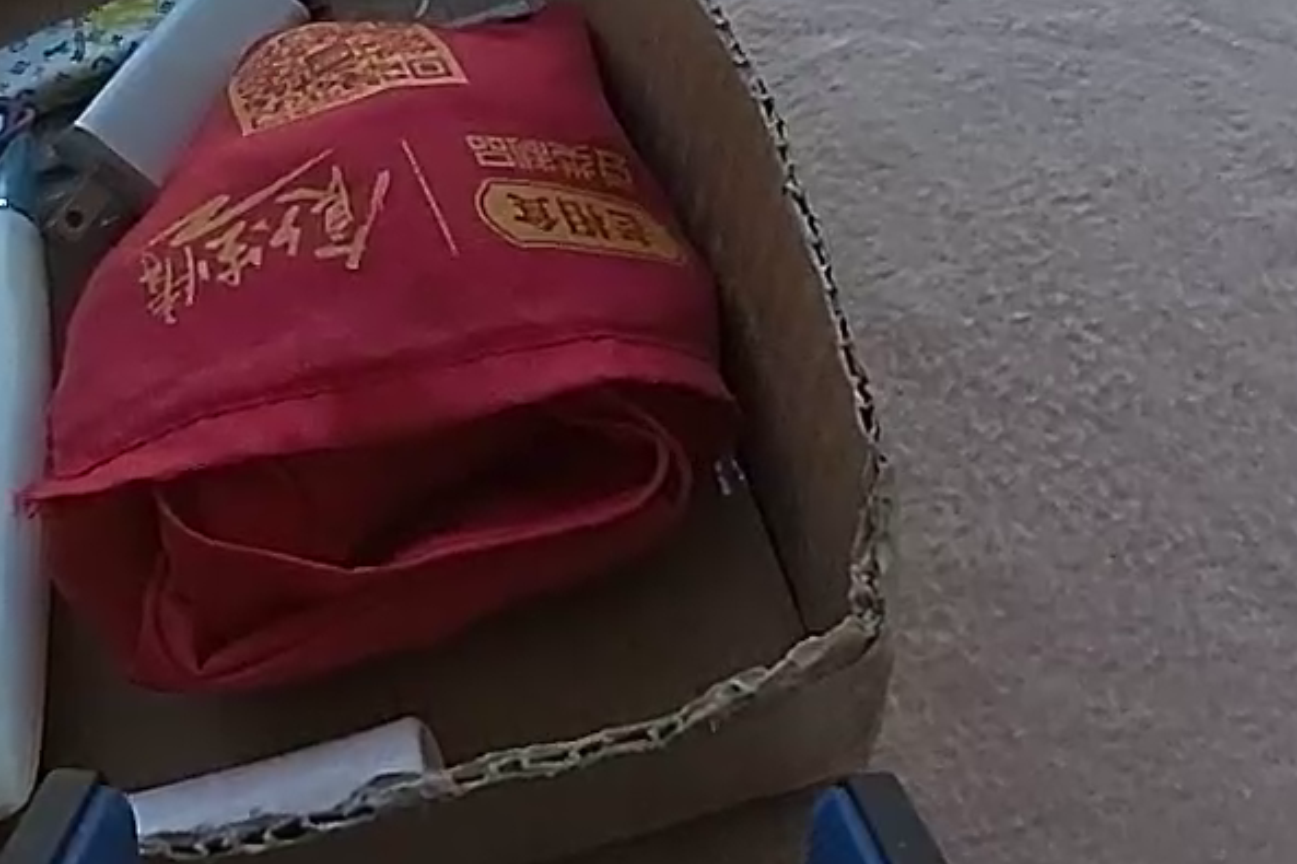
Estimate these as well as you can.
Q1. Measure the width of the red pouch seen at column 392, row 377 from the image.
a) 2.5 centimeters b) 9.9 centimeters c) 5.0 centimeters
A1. b

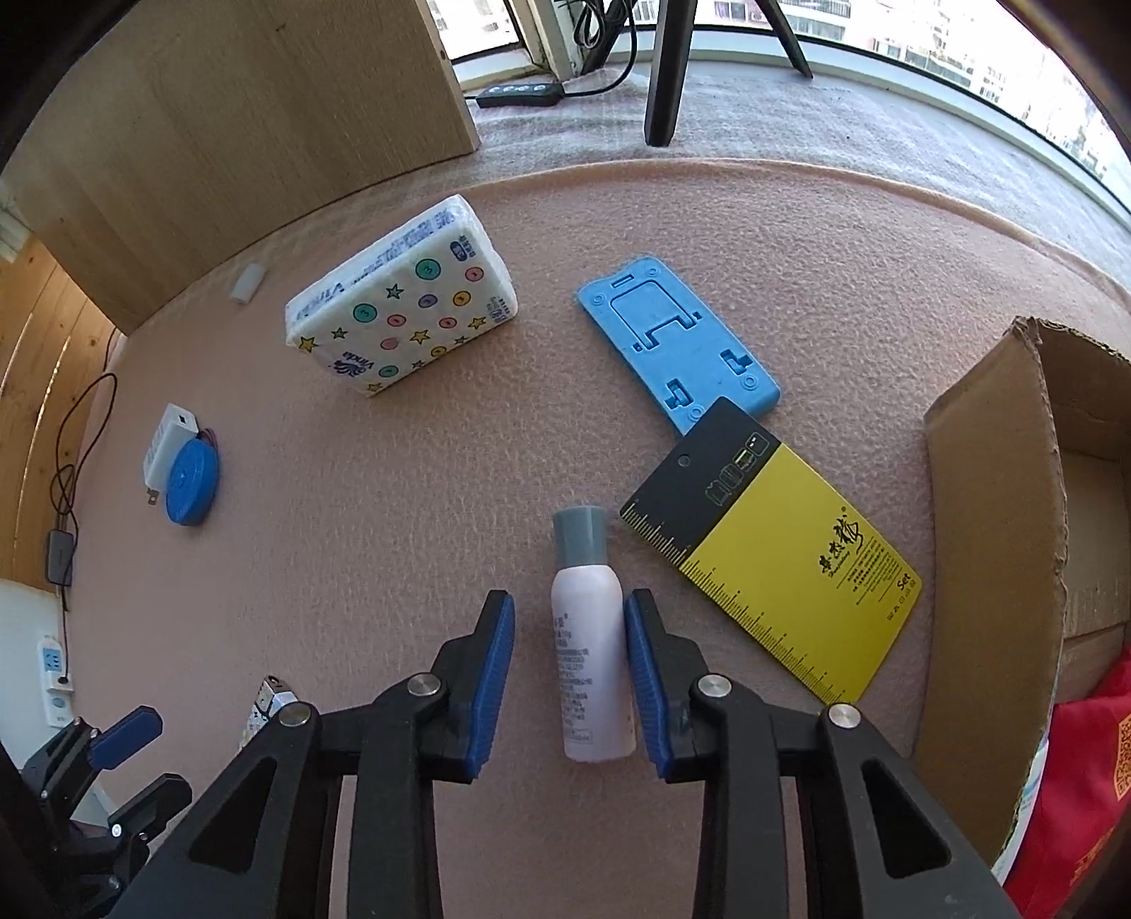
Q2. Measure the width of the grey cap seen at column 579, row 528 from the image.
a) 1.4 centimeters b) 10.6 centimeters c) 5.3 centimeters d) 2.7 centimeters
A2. a

